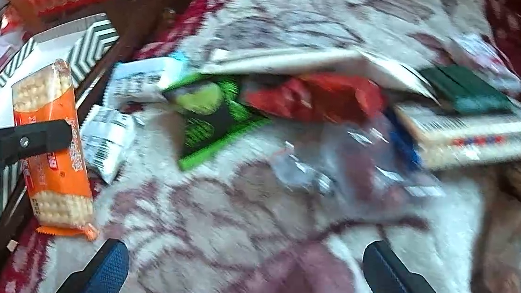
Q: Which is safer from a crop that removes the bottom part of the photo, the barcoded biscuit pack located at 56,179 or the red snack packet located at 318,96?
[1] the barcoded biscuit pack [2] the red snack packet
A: [2]
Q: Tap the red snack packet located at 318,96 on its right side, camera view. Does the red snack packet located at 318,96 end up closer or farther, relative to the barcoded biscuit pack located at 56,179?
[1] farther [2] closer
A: [2]
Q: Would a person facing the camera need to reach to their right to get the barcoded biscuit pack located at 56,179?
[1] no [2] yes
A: [2]
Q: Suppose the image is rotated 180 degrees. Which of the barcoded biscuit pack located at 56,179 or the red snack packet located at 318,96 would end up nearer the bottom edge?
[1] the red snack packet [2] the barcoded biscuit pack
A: [1]
